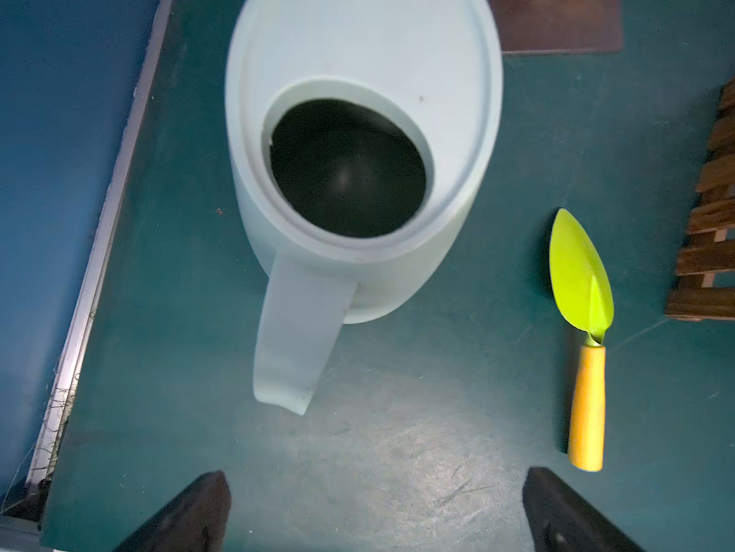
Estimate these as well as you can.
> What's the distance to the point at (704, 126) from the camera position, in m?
0.281 m
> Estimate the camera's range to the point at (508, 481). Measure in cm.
26.3 cm
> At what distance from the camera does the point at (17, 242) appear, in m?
0.233 m
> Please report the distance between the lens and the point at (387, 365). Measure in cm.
25.6 cm
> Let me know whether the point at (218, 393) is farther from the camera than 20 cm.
Yep
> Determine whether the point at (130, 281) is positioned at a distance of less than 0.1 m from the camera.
Nope
